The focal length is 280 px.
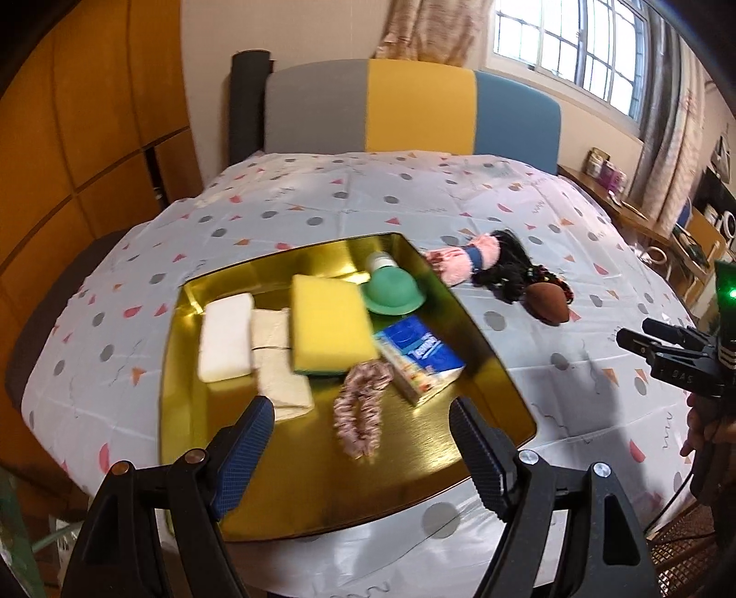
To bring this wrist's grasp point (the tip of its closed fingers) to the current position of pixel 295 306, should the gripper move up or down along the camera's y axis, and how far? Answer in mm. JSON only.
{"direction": "up", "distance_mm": 49}

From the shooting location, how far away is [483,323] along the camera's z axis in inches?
12.17

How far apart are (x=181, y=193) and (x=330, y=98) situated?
31.58 inches

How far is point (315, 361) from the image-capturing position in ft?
0.74

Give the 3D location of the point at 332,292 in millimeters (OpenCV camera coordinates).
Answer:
(-28, -28, 270)

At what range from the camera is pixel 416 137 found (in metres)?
0.81

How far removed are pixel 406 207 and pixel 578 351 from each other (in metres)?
0.40

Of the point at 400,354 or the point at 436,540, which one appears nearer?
the point at 436,540

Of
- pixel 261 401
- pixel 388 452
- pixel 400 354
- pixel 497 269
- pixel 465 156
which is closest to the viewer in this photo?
pixel 261 401

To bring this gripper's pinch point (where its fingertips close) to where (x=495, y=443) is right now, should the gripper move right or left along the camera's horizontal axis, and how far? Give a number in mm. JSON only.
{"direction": "right", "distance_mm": 43}

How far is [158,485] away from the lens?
0.186ft

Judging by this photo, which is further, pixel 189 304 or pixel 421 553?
pixel 189 304

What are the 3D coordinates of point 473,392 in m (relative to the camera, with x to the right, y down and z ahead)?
(0.105, 0.066, 0.245)

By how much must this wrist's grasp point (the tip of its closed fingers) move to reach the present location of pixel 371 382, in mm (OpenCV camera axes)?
(9, 15, 97)

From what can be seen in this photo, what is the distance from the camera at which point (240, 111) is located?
818mm

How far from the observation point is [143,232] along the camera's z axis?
0.48 meters

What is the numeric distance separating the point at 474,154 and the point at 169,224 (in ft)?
3.16

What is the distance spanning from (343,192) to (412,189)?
15.5 centimetres

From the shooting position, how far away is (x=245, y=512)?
0.17m

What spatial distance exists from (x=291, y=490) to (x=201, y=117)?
5.081 ft

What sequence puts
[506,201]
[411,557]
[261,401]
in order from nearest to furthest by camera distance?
[261,401], [411,557], [506,201]

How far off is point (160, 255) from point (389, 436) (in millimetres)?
488

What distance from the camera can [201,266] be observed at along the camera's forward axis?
15.04 inches

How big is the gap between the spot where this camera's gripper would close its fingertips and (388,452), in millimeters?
110

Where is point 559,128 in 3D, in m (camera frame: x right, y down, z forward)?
(0.761, -0.745, 0.693)

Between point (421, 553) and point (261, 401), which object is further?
point (421, 553)

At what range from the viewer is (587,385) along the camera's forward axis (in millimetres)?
250
